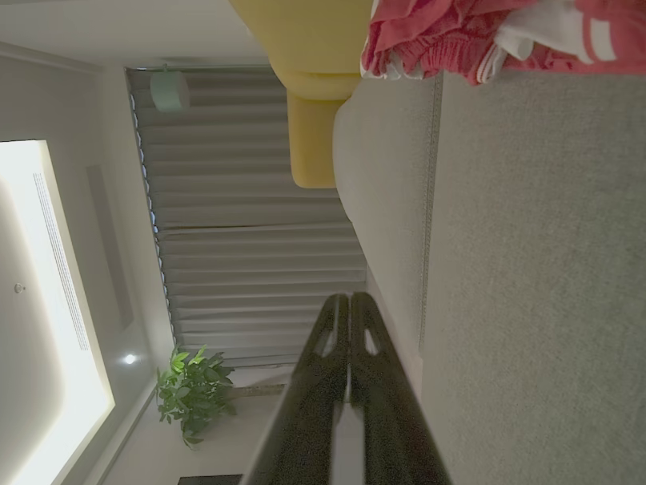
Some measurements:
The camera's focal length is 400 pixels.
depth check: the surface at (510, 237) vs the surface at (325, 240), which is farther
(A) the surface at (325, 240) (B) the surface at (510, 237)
A
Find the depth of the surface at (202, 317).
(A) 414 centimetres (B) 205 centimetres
A
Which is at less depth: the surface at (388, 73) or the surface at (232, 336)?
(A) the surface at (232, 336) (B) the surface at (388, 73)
B
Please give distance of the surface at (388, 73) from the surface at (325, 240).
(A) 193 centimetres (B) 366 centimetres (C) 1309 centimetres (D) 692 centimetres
B
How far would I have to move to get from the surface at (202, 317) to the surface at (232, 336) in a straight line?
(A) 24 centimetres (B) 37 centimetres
B
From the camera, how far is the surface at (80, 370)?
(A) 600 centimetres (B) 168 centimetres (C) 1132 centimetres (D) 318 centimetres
D
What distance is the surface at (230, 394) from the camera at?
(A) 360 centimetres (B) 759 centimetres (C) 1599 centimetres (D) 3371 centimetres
A
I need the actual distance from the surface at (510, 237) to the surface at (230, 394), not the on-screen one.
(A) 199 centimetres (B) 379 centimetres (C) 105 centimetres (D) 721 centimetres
B
